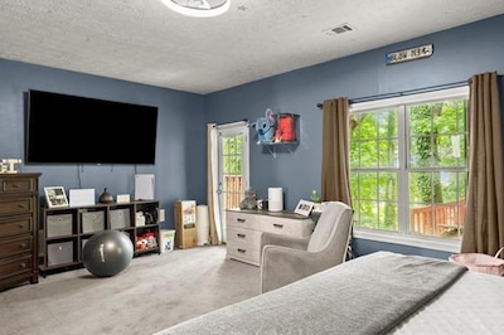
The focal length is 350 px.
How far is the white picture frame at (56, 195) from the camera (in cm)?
432.4
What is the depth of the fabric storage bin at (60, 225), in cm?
423.8
